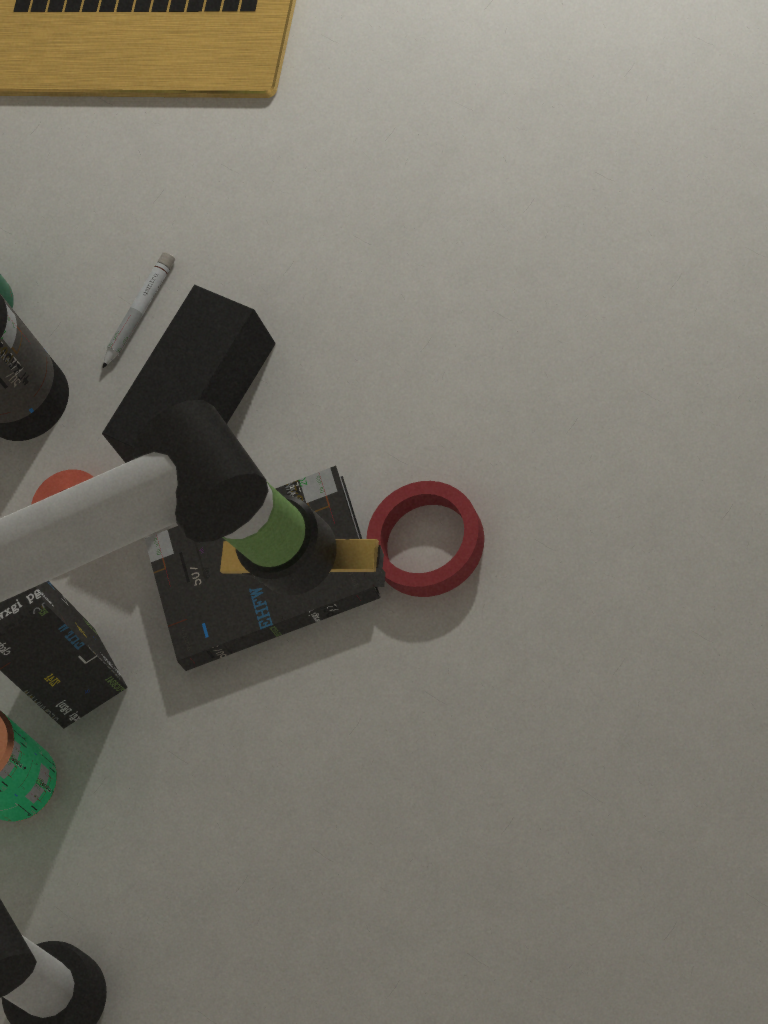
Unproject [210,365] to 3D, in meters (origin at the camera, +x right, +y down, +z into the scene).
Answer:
(-0.157, -0.133, 2.380)

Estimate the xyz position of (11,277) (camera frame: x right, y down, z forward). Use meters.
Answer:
(-0.364, -0.229, 2.562)

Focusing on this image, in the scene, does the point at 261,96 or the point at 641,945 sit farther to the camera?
the point at 261,96

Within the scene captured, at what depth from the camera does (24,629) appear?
7.161 ft

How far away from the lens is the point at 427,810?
2228 millimetres

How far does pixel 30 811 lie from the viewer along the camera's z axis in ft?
7.566

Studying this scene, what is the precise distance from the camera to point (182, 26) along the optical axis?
2618 mm

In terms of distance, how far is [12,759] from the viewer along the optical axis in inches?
87.99

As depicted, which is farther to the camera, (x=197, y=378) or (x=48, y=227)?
(x=48, y=227)

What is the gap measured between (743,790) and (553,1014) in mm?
241

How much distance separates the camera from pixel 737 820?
215.6 centimetres

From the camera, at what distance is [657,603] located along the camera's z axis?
7.386 ft

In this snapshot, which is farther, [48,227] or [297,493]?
[48,227]

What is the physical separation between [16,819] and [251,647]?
0.256 metres

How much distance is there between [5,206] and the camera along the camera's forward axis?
2.598 meters

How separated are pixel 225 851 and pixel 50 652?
0.751 feet

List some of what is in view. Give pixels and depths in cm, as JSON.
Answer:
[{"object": "marker", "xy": [138, 307], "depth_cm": 249.4}]

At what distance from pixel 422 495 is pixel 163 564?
243 mm
